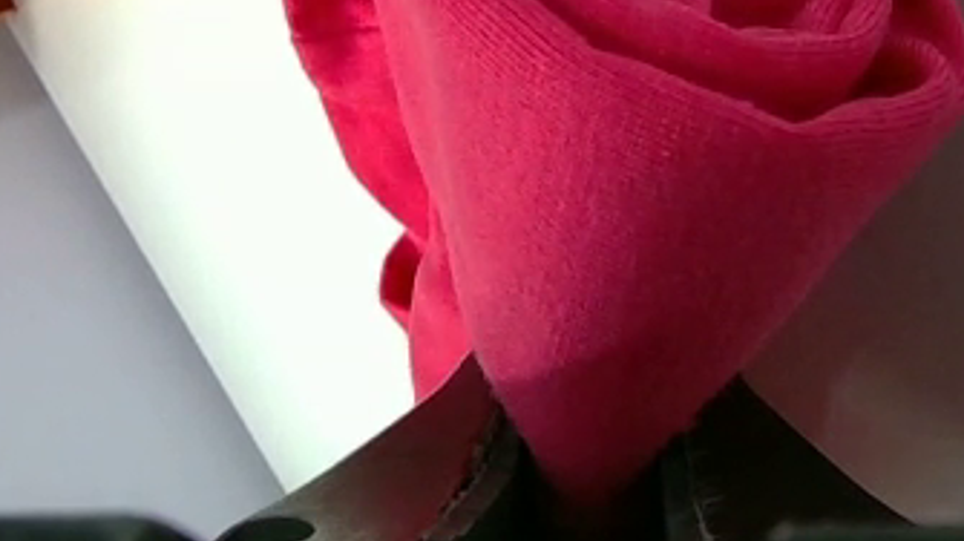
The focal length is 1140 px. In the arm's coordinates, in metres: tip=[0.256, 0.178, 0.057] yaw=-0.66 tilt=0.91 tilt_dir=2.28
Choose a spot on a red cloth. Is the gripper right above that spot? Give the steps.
Red cloth: at (628, 33)
Where the gripper would land: (801, 202)
Gap right in the picture ≈ 0.024 m (measured in the arm's xy plane; from this camera angle, the point appears left of the landing spot)
Gap up in the picture ≈ 0.063 m
Picture right, in the arm's axes = (cos(yaw), sin(yaw)) = (cos(-0.66), sin(-0.66)) = (0.790, -0.613)
Picture up, in the arm's axes = (-sin(yaw), cos(yaw)) = (0.613, 0.790)
Move = gap right * picture right + gap up * picture up = 0.024 * (0.790, -0.613) + 0.063 * (0.613, 0.790) = (0.058, 0.035) m
Goal = tip + move = (0.256, 0.178) + (0.058, 0.035) = (0.314, 0.213) m
Length of the move = sqrt(0.058^2 + 0.035^2) = 0.068 m
Lined up (within 0.02 m)? 0.068 >= 0.02, so no
